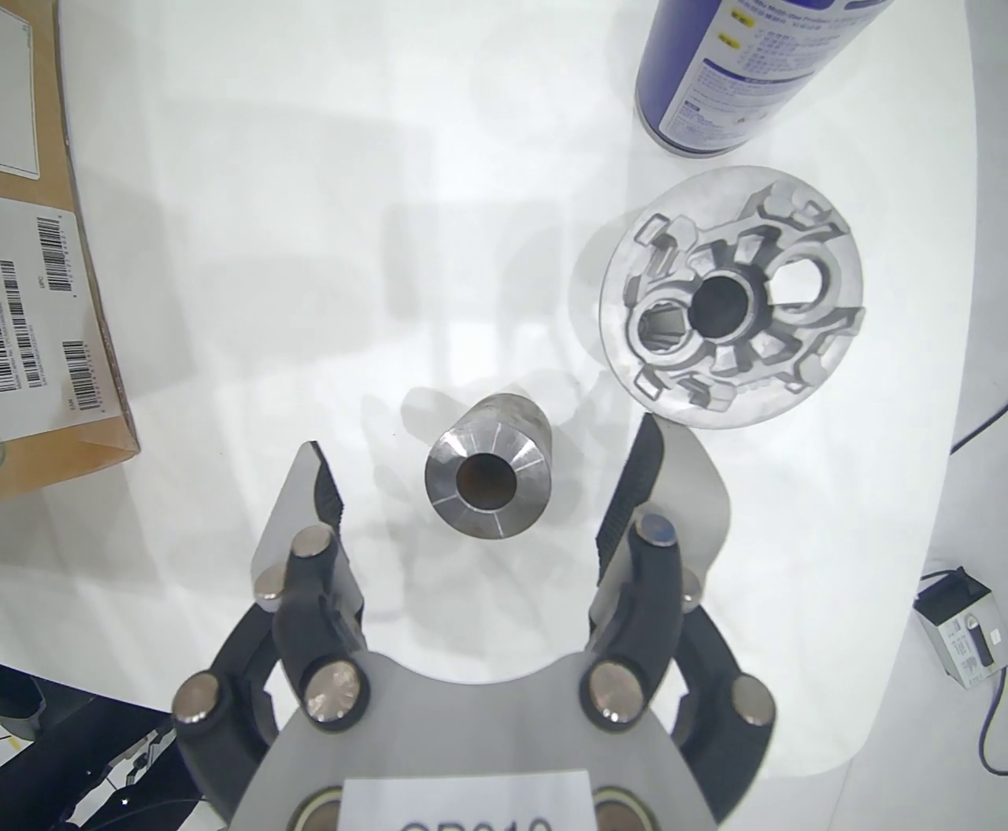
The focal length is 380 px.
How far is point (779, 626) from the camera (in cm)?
15.7
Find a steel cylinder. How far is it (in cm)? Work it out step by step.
Pixel: (487, 472)
Edges: (425, 465), (550, 465)
Apparent size = 550 − 425 = 125 px
Actual size ≈ 3.7 cm
Depth = focal length × actual size / apparent size = 380 × 3.7 / 125 = 11.2 cm
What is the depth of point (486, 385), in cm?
15.5
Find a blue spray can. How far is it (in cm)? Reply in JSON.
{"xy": [734, 69], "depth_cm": 7.8}
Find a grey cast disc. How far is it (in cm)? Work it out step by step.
Pixel: (727, 297)
Edges: (600, 303), (861, 290)
Apparent size = √((861 − 600)² + (303 − 290)²) = 261 px
Actual size ≈ 5.8 cm
Depth = focal length × actual size / apparent size = 380 × 5.8 / 261 = 8.4 cm
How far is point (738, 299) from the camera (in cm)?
8.9
